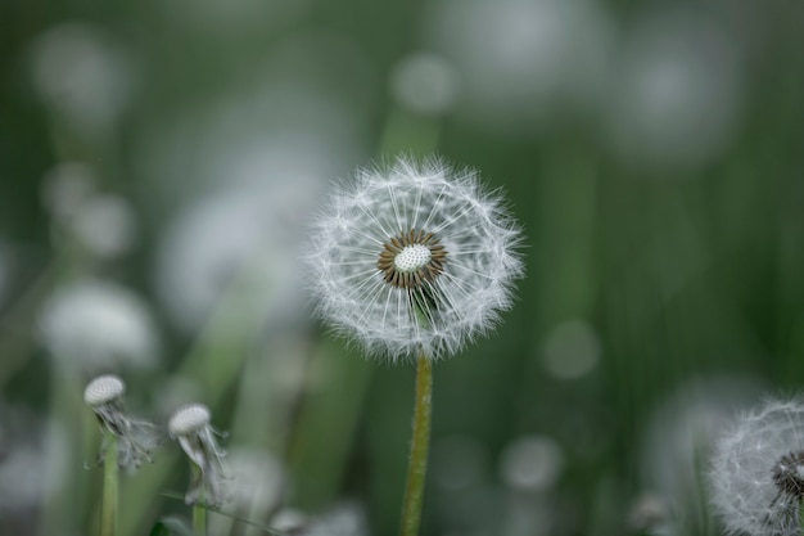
**Question:** How long is the dried dandelion bud at x=199, y=453 from one end to the other?
**Answer:** approximately 21 millimetres

**Question:** width of the brown seed head center at x=411, y=260?
**Answer:** approximately 14 millimetres

**Question:** I'd like the distance from the camera to the brown seed head center at x=411, y=260.
**Answer:** approximately 349 millimetres

